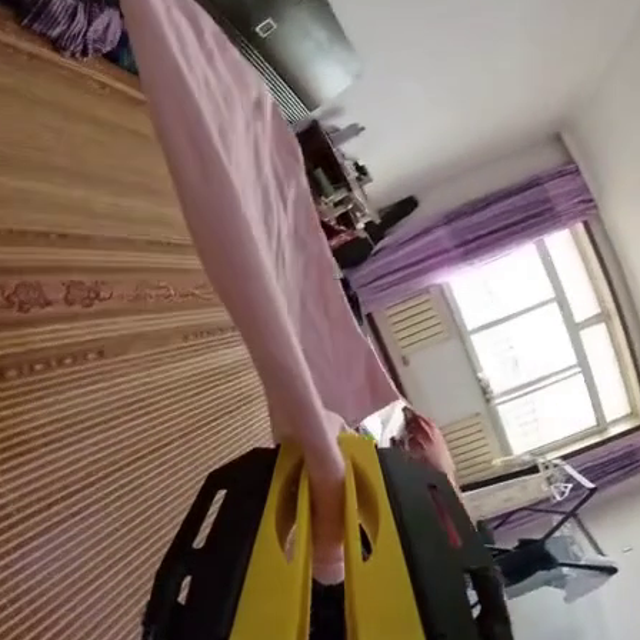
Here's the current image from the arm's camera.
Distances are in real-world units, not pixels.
distance the spot at <517, 370> to the spot at <415, 345> ... 141 centimeters
the spot at <517, 370> vs the spot at <119, 319> nearer camera ... the spot at <119, 319>
camera-to-spot at <492, 467> distance ... 476 centimeters
the spot at <493, 440> depth (from camera) ... 491 centimeters
relative depth the spot at <415, 345> wrt the spot at <530, 565> ... 260 centimeters
distance from the spot at <119, 319> to the spot at <0, 167> ... 38 centimeters
